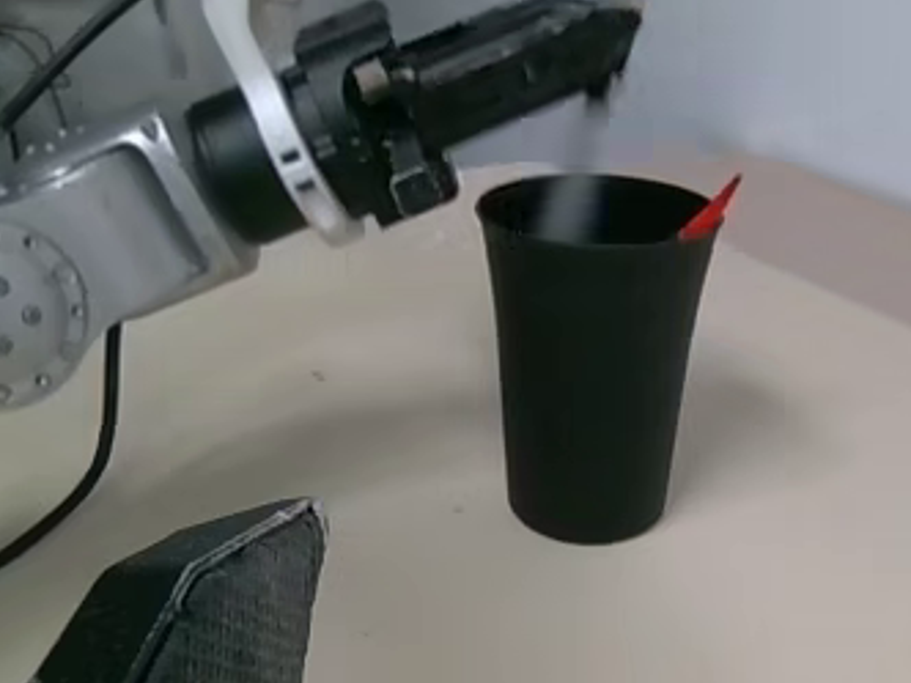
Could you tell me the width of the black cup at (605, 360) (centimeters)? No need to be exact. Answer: 6 centimeters, roughly.
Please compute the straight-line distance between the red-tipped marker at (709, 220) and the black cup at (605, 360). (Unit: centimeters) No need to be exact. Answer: Estimated: 6 centimeters.
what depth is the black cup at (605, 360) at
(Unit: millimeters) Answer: I'd say 347 millimeters.
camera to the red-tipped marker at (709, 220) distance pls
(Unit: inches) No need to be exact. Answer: Depth: 14 inches.
